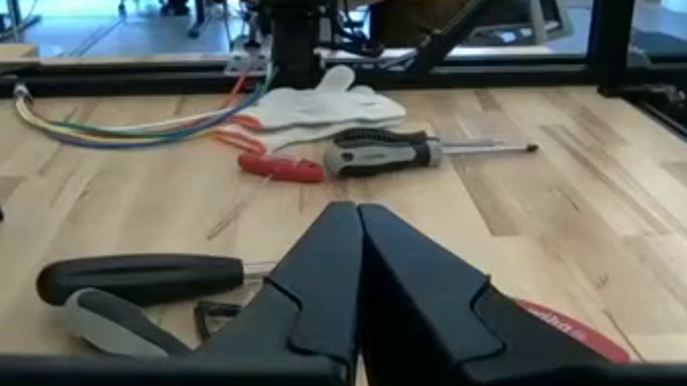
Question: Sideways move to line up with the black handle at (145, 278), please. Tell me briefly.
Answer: Looks like 4.0 inches to the left.

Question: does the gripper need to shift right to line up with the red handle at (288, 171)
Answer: No.

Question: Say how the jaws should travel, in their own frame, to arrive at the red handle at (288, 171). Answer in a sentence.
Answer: Shift 0.8 inches to the left, 6.5 inches down and 15.5 inches forward.

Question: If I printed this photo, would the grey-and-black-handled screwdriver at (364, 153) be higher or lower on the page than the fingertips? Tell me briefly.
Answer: The grey-and-black-handled screwdriver at (364, 153) is higher in the photo.

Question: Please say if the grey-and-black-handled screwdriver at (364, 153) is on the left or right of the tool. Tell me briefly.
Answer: Right!

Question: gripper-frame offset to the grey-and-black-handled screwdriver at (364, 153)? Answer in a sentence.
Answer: Move 1.7 inches to the right, 6.1 inches down and 16.1 inches forward.

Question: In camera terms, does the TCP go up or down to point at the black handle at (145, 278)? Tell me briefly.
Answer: Down, in the image.

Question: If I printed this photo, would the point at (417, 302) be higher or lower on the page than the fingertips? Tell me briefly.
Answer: The point at (417, 302) is lower in the photo.

